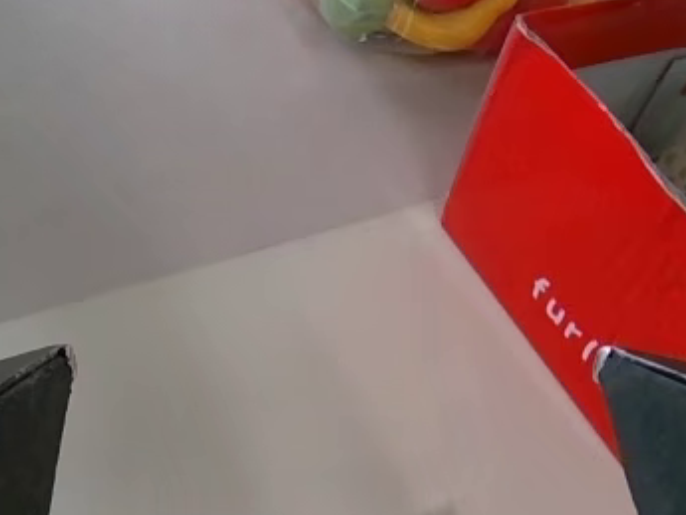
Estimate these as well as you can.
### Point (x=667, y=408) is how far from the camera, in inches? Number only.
3.5

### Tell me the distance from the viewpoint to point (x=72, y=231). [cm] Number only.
25.7

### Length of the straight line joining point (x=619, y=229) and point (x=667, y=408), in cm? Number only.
13.6

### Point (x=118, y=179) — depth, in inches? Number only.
10.9

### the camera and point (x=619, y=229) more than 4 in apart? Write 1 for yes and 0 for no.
1

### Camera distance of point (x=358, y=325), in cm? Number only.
25.3

